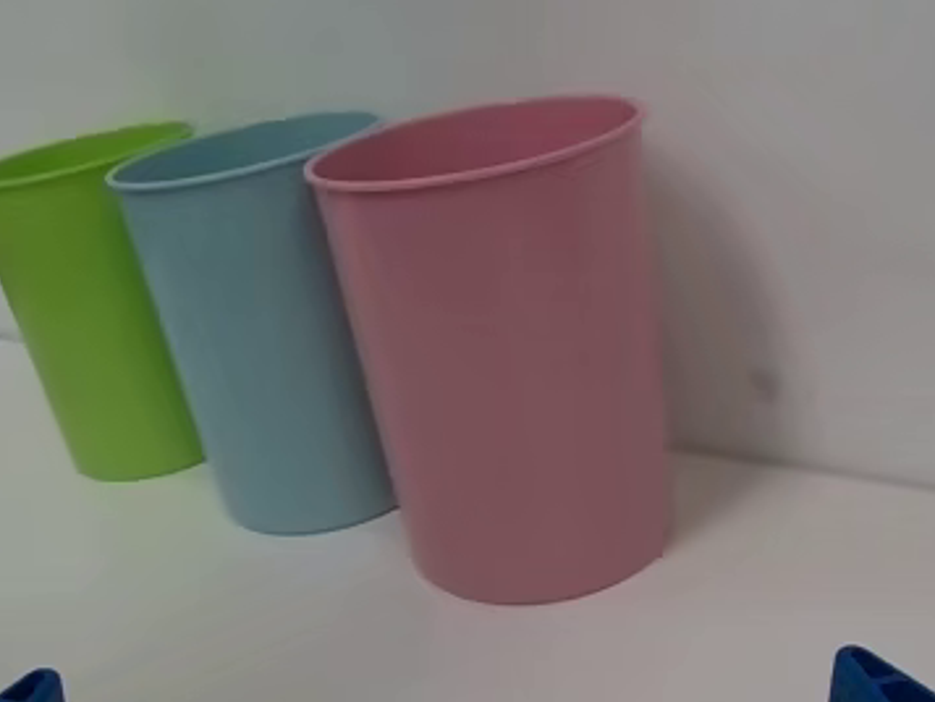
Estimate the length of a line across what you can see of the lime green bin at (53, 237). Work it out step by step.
True span ~ 25.4 cm
Edge pixels: (75, 139), (86, 472)
Apparent span = sqrt((86 - 75)**2 + (472 - 139)**2) = 333 px
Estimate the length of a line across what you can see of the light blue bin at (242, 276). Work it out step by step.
True span ~ 25.8 cm
Edge pixels: (242, 130), (259, 527)
Apparent span = sqrt((259 - 242)**2 + (527 - 130)**2) = 397 px
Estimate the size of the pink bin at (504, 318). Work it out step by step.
True span ~ 26.7 cm
Edge pixels: (470, 109), (515, 602)
Apparent span = sqrt((515 - 470)**2 + (602 - 109)**2) = 495 px
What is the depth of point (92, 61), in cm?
80.9
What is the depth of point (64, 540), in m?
0.67
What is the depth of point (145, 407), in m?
0.71
